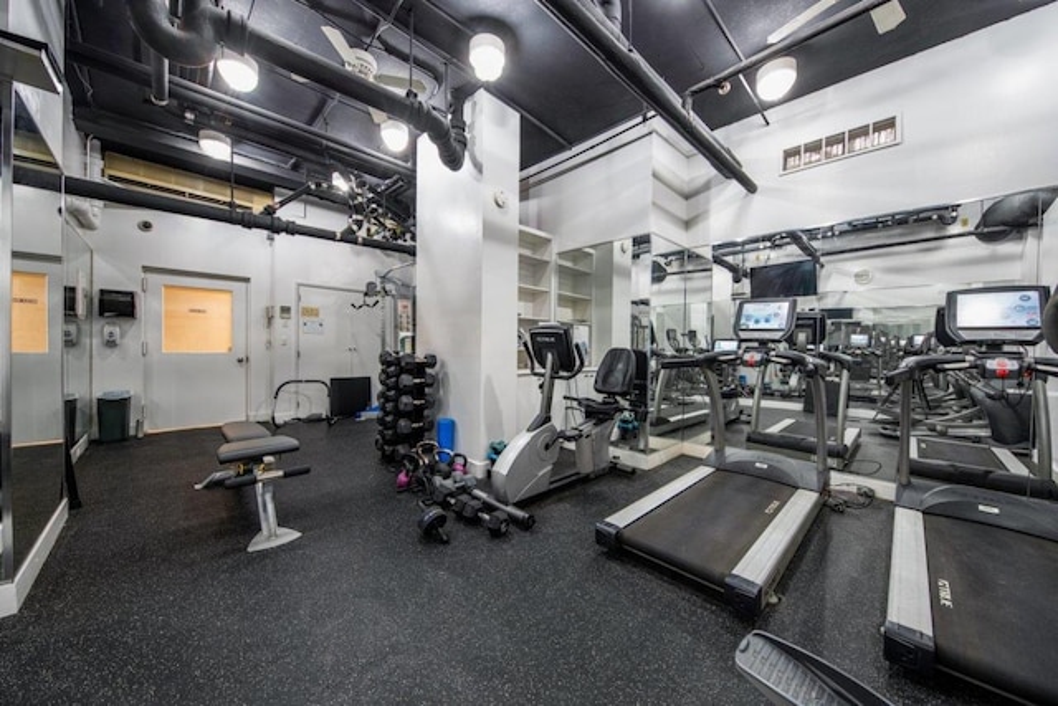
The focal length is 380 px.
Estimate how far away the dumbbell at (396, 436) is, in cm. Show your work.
Edge pixels: (376, 436), (416, 437)
Actual span ≈ 41.8 cm
Span in pixels = sqrt((416 - 376)^2 + (437 - 436)^2) = 40 px
Distance = focal length * actual span / span in pixels = 380 * 41.8 / 40 = 397.1 cm
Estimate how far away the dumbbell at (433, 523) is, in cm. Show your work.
Edge pixels: (434, 507), (434, 542)
Actual span ≈ 23.1 cm
Span in pixels = 542 - 507 = 35 px
Distance = focal length * actual span / span in pixels = 380 * 23.1 / 35 = 250.8 cm
